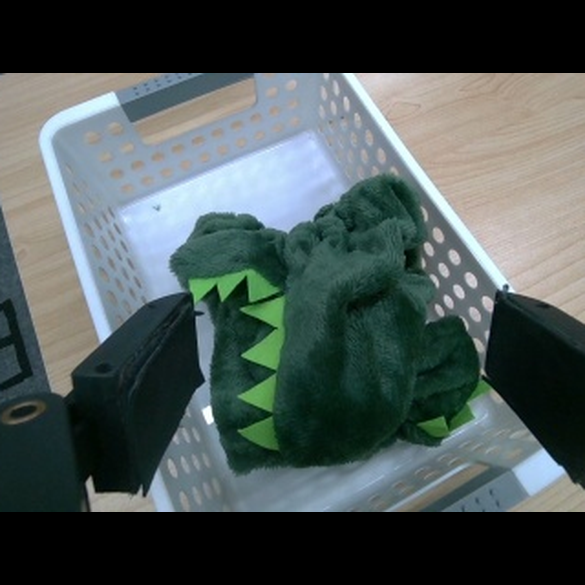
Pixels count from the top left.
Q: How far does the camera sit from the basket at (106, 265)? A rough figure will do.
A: 8 inches
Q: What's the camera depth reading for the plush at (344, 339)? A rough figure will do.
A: 6 inches
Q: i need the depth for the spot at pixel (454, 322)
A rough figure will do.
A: 8 inches
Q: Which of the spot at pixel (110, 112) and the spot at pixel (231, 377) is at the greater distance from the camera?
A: The spot at pixel (110, 112)
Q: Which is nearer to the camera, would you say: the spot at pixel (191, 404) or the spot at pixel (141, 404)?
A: The spot at pixel (141, 404)
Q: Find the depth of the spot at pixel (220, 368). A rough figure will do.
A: 7 inches
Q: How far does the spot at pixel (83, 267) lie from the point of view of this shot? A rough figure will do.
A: 7 inches
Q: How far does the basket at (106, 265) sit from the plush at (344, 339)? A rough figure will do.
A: 5 inches
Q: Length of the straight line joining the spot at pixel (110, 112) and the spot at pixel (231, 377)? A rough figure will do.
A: 6 inches
